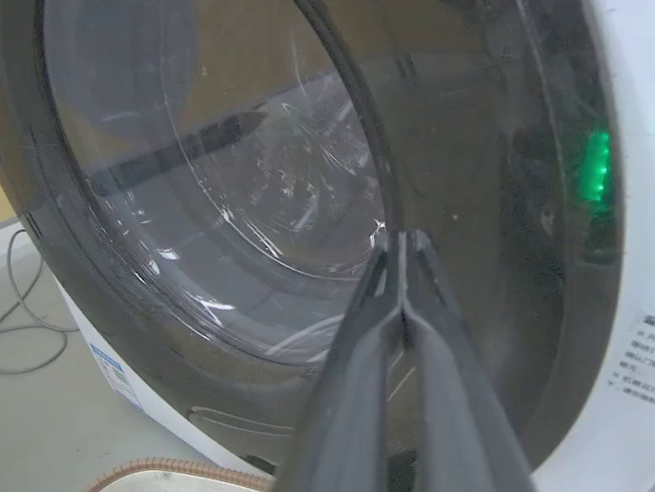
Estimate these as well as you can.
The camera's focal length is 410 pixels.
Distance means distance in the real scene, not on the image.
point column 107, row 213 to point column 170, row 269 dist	7.2cm
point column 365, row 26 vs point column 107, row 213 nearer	point column 365, row 26
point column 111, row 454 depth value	64.5cm
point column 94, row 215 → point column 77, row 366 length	50.2cm
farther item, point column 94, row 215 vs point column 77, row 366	point column 77, row 366
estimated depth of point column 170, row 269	40.6cm
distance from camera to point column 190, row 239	39.4cm
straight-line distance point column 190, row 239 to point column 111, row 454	43.3cm
